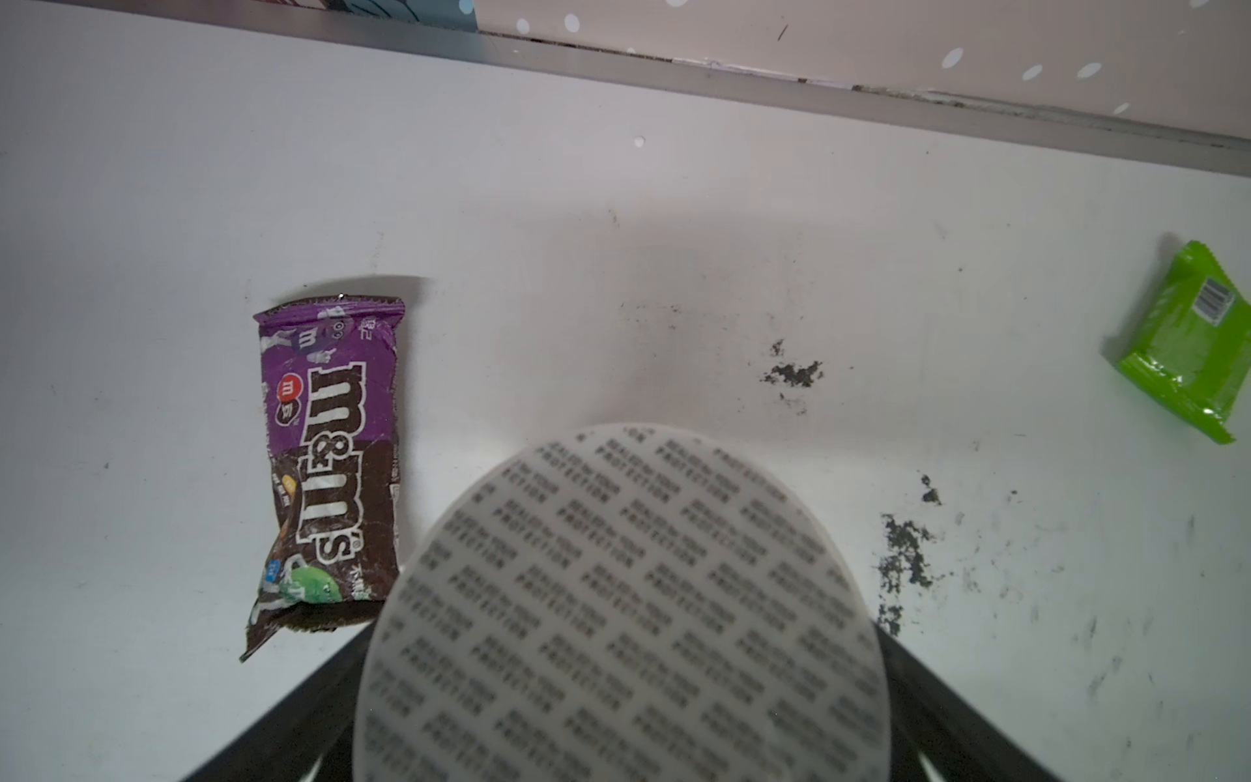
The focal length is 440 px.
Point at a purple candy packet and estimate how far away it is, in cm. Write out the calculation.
Pixel: (328, 340)
Edges: (271, 477), (397, 482)
Apparent span = √((397 − 271)² + (482 − 477)²) = 126 px
True span ≈ 4.7 cm
Distance from the camera = focal length × true span ÷ apparent span = 440 × 4.7 ÷ 126 = 16.4 cm
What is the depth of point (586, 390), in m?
0.201
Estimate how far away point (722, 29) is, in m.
0.250
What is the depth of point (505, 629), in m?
0.065
